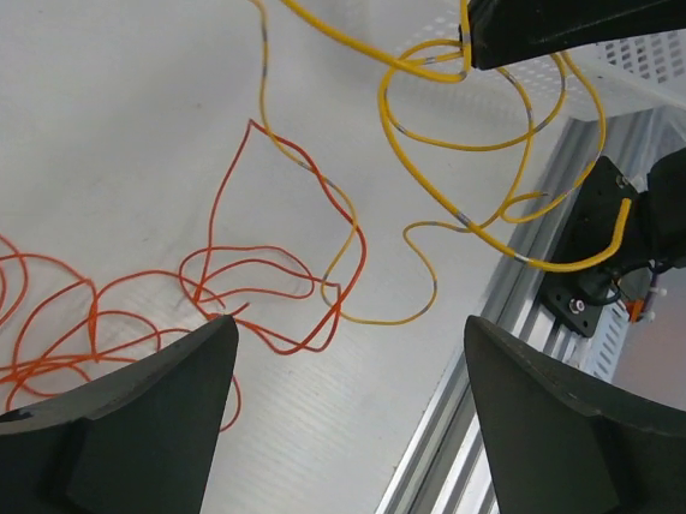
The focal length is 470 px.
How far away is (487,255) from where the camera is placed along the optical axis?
40.8cm

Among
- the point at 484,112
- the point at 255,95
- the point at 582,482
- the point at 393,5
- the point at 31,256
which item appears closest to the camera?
the point at 582,482

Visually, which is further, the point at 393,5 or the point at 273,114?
the point at 393,5

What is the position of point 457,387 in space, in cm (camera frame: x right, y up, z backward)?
(8.7, -10.2, -36.5)

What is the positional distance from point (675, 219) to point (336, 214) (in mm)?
265

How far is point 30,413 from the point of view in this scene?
0.078 metres

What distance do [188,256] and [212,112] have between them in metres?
0.102

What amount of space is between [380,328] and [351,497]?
0.116 metres

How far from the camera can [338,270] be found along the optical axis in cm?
33.9

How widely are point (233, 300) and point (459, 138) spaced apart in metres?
0.250

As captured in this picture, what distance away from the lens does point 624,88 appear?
41.7 centimetres

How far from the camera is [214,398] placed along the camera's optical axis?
12.7 centimetres

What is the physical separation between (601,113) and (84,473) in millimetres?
545

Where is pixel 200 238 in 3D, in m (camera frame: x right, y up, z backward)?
(-0.092, 0.011, -0.300)

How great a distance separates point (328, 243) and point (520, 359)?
0.243 metres

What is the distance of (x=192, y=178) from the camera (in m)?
0.307

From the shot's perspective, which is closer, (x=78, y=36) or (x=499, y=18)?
(x=499, y=18)

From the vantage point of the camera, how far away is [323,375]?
1.041ft

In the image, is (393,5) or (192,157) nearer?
(192,157)

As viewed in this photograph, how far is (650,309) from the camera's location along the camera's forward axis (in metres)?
0.499

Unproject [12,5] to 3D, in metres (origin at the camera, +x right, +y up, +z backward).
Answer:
(-0.194, 0.147, -0.283)

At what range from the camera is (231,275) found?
30.3cm

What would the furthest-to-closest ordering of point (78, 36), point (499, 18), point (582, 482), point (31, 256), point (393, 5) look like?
point (393, 5) → point (78, 36) → point (31, 256) → point (499, 18) → point (582, 482)
